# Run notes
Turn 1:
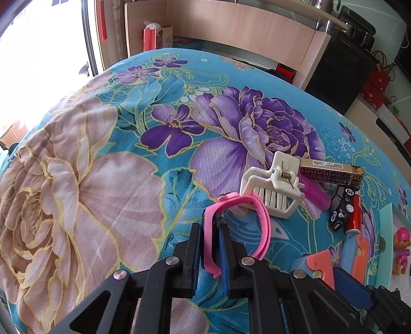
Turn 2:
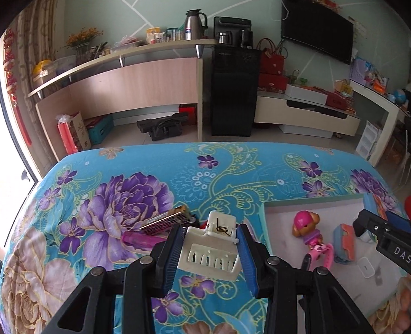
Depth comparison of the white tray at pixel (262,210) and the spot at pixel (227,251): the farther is the white tray at pixel (262,210).
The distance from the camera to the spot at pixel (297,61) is 125.3 cm.
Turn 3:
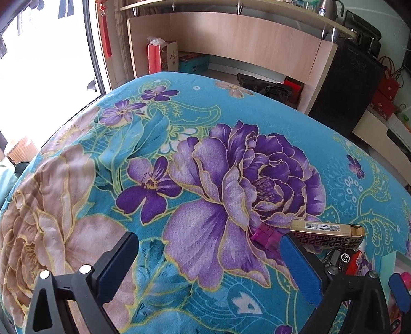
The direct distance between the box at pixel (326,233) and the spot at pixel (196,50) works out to 153.5 cm.
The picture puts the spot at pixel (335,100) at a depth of 80.4 cm.
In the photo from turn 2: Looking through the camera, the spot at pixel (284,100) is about 117.9 cm away.
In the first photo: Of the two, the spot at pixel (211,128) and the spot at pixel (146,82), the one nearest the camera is the spot at pixel (211,128).
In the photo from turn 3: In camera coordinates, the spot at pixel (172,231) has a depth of 14.0 cm.
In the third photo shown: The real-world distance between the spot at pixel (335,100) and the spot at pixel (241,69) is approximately 84.8 cm.
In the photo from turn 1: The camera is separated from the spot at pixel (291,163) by 11.8 cm.
